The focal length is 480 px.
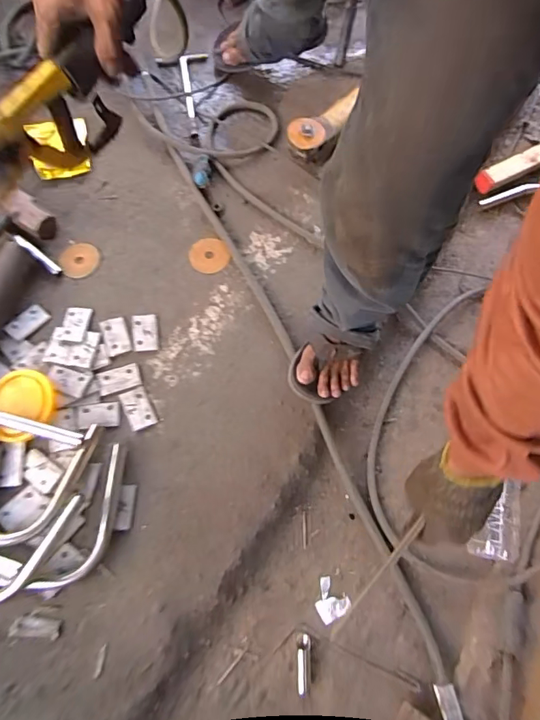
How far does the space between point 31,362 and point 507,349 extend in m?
0.762

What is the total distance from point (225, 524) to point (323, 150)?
727mm

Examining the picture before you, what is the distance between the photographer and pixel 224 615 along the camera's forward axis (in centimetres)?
74.2

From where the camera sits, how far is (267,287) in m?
0.894

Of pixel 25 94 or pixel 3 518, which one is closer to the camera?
pixel 25 94

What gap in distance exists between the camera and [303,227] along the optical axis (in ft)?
3.061

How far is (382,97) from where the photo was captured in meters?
0.445

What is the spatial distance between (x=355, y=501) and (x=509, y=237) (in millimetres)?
637

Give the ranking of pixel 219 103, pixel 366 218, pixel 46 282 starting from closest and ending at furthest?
pixel 366 218
pixel 46 282
pixel 219 103

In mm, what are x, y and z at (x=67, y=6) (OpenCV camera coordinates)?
(-168, -293, 397)

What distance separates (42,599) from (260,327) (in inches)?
21.24

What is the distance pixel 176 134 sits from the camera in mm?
998

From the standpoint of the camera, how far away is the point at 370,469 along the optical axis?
827 millimetres

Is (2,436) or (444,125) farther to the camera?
(2,436)

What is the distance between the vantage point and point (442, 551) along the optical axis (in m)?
0.827

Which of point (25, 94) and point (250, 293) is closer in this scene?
point (25, 94)

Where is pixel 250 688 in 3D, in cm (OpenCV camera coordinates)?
(-2.9, 49.0, 71.5)

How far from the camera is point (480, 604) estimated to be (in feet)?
2.482

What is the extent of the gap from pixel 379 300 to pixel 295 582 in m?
0.466

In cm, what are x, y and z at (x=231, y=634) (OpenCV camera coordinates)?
(-6.0, 42.2, 73.6)

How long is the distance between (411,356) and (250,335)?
30.6 centimetres

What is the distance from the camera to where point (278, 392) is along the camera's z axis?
32.60 inches

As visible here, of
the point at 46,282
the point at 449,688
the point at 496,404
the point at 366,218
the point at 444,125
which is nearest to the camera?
the point at 496,404
